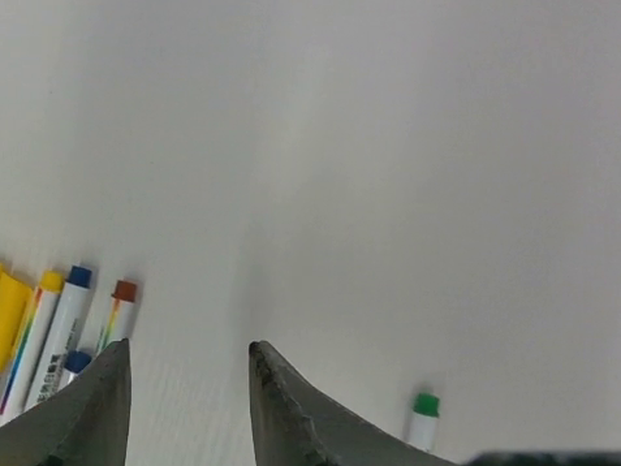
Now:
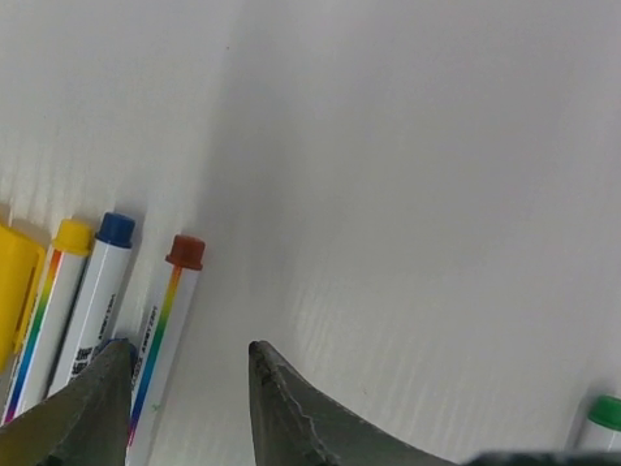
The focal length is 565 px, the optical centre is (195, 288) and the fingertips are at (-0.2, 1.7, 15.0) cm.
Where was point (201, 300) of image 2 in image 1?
[137, 324]
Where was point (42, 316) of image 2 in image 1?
[28, 333]
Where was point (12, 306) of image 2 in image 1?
[9, 326]
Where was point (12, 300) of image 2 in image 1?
[10, 322]
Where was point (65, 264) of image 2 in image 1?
[45, 298]
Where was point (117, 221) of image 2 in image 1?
[81, 271]
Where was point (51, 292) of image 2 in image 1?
[35, 317]
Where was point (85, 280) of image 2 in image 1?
[57, 309]
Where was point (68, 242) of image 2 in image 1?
[48, 284]
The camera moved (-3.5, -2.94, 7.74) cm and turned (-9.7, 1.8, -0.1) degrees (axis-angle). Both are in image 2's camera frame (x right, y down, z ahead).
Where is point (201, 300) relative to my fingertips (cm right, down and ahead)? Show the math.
Match in image 1: (137, 324)
Lens distortion: small
Corrected for the turn = (137, 324) rotated by (9.7, -1.8, 0.1) degrees = (119, 228)
Parallax in x = 119 - 201 = -82 px
Pixels from centre = 119 - 195 = -76 px
Depth = (focal length * move right - pixels from centre * move ahead) / parallax = (565 * (-3.5) - (-76) * 7.74) / (-82) = (-1977.5 - (-588.24)) / (-82) = -1389.26 / (-82) = 16.9 cm
Right of the camera = (x - centre x) * depth / focal length = (201 - 195) * 16.9 / 565 = 0.2 cm
Down from the camera = (y - centre y) * depth / focal length = (300 - 288) * 16.9 / 565 = 0.4 cm
Offset = (right, down, depth) - fingertips = (0.2, 0.4, 16.9) - (-0.2, 1.7, 15.0) = (0.4, -1.3, 1.9) cm
Between the fingers? no
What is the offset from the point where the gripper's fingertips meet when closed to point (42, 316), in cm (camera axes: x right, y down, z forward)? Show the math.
Match in image 1: (28, 333)
Lens distortion: small
Corrected for the turn = (28, 333) rotated by (9.7, -1.8, 0.1) degrees = (8, 237)
Parallax in y = 237 - 316 = -79 px
Pixels from centre = 237 - 288 = -51 px
Depth = (focal length * move down - pixels from centre * move ahead) / parallax = (565 * (-2.94) - (-51) * 7.74) / (-79) = (-1661.1 - (-394.74)) / (-79) = -1266.36 / (-79) = 16.0 cm
Right of the camera = (x - centre x) * depth / focal length = (42 - 195) * 16.0 / 565 = -4.3 cm
Down from the camera = (y - centre y) * depth / focal length = (316 - 288) * 16.0 / 565 = 0.8 cm
Offset = (right, down, depth) - fingertips = (-4.3, 0.8, 16.0) - (-0.2, 1.7, 15.0) = (-4.1, -0.9, 1.0) cm
Between the fingers? maybe
